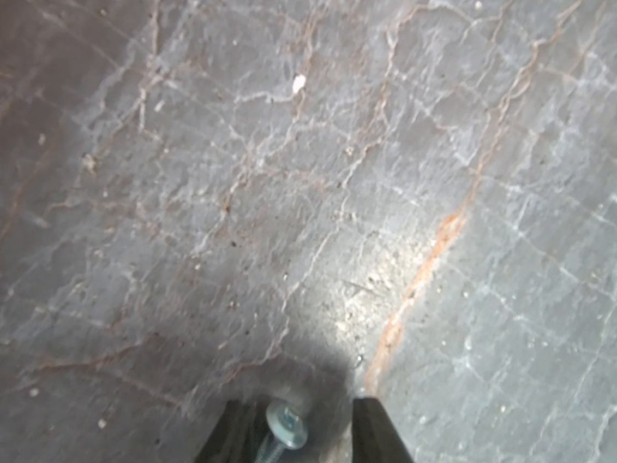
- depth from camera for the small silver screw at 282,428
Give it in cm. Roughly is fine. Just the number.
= 9
